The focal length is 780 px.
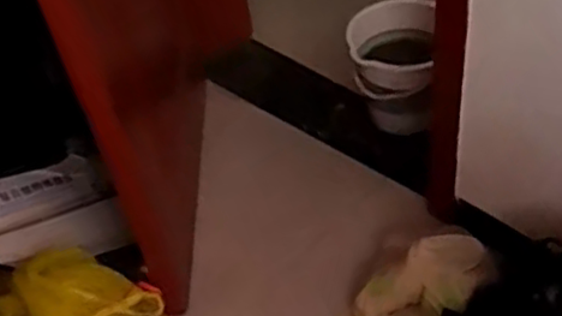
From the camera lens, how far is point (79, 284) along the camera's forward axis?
145.1 cm

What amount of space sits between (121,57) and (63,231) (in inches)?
20.33

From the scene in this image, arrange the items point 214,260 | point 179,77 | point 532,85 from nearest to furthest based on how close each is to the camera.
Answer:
point 532,85, point 214,260, point 179,77

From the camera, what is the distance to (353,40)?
6.220ft

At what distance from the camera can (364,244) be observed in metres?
1.826

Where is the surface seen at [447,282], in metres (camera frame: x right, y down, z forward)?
(0.332, 0.249, 1.515)

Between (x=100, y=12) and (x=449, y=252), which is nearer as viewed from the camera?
(x=449, y=252)

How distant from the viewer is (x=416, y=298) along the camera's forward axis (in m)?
1.528

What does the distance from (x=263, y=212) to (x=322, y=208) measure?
0.143m

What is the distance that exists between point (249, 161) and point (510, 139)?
684 mm

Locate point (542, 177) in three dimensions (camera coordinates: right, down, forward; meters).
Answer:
(0.510, 0.036, 1.471)

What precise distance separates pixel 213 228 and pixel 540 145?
821 mm

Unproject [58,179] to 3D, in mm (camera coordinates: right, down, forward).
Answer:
(-477, 50, 1768)

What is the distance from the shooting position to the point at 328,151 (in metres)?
1.924

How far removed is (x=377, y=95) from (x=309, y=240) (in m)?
0.387

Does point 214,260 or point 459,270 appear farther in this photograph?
point 214,260

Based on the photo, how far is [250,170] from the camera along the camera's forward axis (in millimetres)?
1920

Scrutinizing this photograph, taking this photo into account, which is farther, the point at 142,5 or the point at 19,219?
the point at 142,5

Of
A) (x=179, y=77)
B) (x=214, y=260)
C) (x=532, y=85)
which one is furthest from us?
(x=179, y=77)

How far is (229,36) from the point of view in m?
2.077

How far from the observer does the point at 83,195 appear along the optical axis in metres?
1.767

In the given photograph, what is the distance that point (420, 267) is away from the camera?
59.88 inches

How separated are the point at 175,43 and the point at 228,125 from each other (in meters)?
0.271
